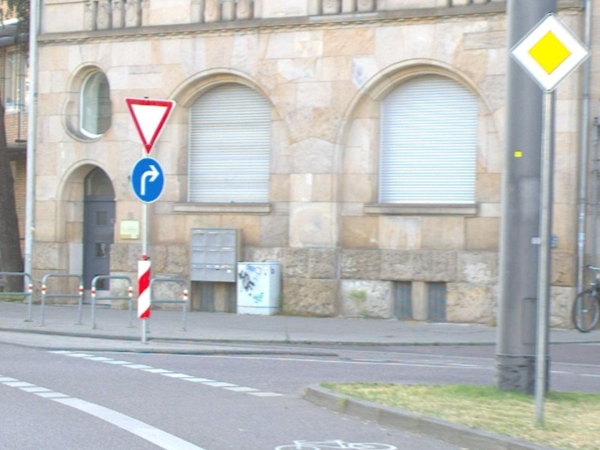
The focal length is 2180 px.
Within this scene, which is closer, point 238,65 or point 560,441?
point 560,441

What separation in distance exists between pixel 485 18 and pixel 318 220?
513 centimetres

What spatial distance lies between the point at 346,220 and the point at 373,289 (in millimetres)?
1399

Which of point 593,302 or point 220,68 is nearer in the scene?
point 593,302

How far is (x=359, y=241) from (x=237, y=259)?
2849 mm

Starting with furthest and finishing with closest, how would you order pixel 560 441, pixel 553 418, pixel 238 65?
1. pixel 238 65
2. pixel 553 418
3. pixel 560 441

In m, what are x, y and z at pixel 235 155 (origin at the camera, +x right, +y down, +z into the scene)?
(-1.25, -1.36, 42.47)

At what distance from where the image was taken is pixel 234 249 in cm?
4162

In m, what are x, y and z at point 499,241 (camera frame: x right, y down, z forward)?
(3.49, 0.28, 38.08)

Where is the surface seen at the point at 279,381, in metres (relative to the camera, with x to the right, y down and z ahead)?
(-0.21, 1.60, 22.53)

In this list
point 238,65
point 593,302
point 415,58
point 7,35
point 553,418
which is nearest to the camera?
point 553,418

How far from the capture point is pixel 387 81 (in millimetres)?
39460

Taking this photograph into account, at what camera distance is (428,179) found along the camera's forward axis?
39.4m

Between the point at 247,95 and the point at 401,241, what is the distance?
16.2 ft

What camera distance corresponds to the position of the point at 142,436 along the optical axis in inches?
647

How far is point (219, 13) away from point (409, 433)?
26.5 m

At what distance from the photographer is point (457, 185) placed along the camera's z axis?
1533 inches

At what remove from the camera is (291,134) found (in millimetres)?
41195

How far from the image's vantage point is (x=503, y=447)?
14751 mm

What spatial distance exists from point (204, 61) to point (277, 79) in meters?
1.94

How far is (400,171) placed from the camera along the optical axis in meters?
39.8

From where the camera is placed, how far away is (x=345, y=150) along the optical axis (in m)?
40.0

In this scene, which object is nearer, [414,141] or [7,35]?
[414,141]
